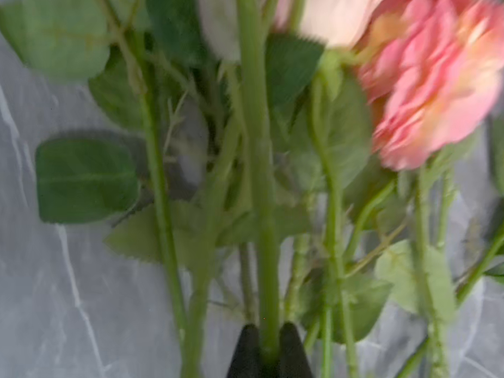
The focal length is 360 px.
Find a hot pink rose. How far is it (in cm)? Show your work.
Pixel: (440, 41)
Opposite edges: (365, 55), (494, 103)
Apparent span = √((494 - 365)² + (103 - 55)²) = 138 px
Actual span ≈ 5.5 cm
Depth = focal length × actual span / apparent span = 360 × 5.5 / 138 = 14.3 cm
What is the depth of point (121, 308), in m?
0.15
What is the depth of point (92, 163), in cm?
13.7
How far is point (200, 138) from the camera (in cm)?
15.6
